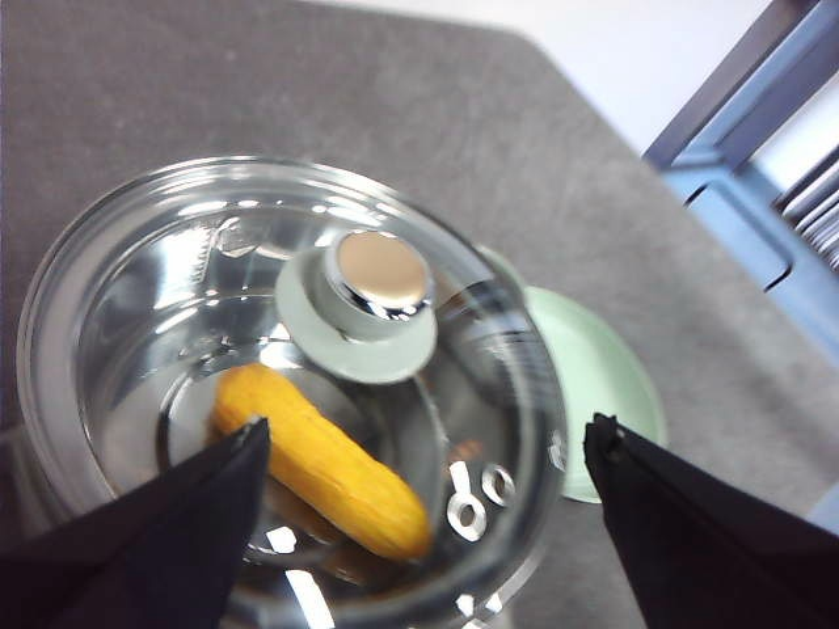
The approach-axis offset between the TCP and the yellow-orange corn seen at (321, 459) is 13.1 cm.
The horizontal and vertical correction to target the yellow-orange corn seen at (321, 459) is 5.2 cm to the left and 9.5 cm down.
